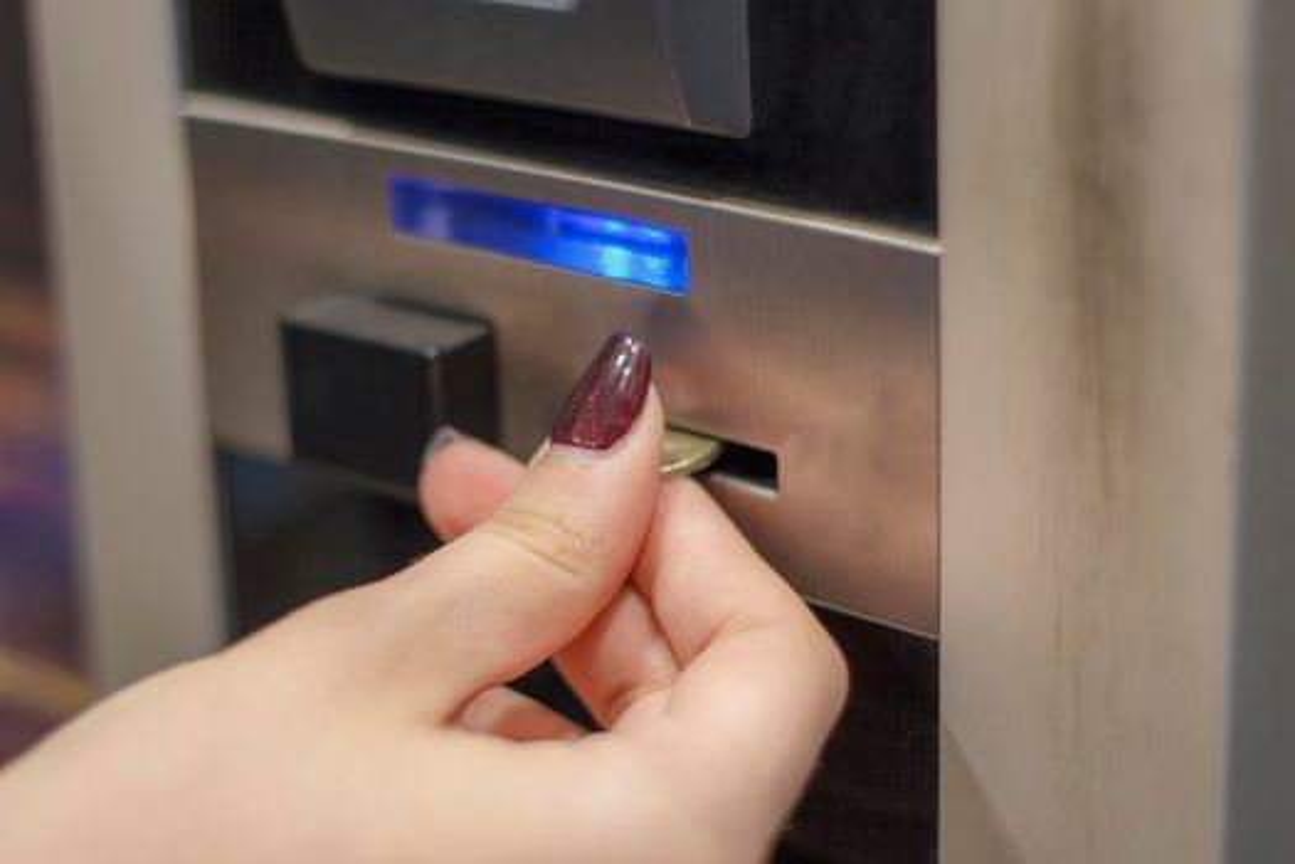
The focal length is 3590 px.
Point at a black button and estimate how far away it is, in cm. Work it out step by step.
Position in the image: (383, 383)
Endpoints: (287, 381), (494, 383)
Size in the image = √((494 − 287)² + (383 − 381)²) = 207 px
Physical size ≈ 3.5 cm
Distance = focal length × physical size / size in the image = 3590 × 3.5 / 207 = 60.7 cm
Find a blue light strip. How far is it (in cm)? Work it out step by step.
Position in the image: (543, 233)
Endpoints: (393, 201), (686, 265)
Size in the image = √((686 − 393)² + (265 − 201)²) = 300 px
Physical size ≈ 4.9 cm
Distance = focal length × physical size / size in the image = 3590 × 4.9 / 300 = 58.6 cm
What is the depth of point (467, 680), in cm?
53.0
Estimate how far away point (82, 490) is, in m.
0.688
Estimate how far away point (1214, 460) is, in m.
0.502
